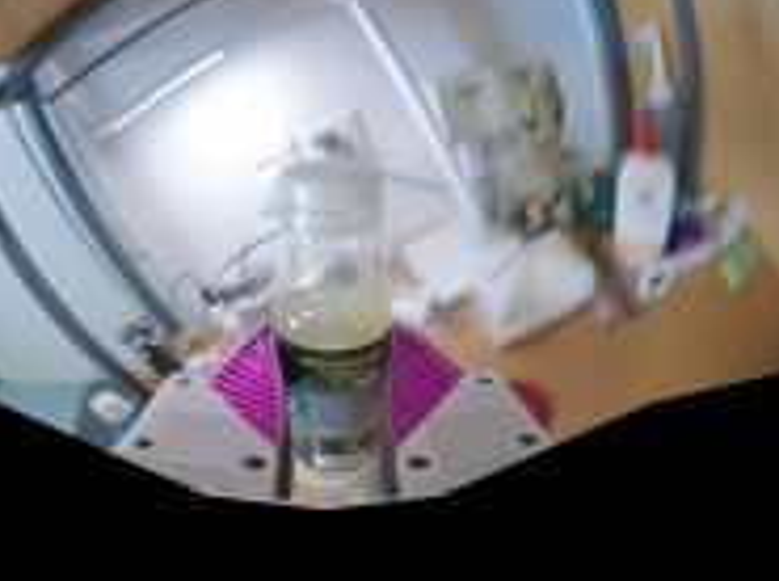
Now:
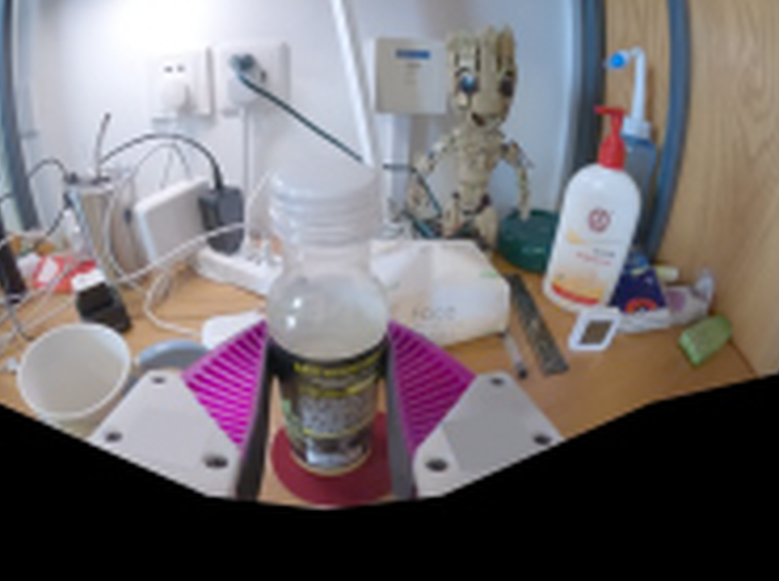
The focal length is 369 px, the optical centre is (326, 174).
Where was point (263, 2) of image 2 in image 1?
[324, 82]
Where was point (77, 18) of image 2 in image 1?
[148, 148]
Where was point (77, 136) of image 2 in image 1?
[193, 248]
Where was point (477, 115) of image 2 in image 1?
[542, 144]
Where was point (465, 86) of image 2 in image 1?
[526, 123]
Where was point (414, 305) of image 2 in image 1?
[531, 302]
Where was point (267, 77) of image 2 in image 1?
[350, 146]
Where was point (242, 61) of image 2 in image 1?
[325, 140]
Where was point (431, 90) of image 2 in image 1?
[491, 113]
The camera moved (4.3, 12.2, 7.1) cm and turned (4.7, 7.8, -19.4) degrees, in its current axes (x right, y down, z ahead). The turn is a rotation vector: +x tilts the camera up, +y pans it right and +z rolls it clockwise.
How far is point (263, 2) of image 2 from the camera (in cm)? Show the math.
Same point in image 1: (324, 82)
Lens distortion: too large to triangulate
Estimated depth ≈ 40.5 cm
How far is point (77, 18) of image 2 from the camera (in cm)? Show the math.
Same point in image 1: (148, 148)
Lens distortion: too large to triangulate
Estimated depth ≈ 38.6 cm
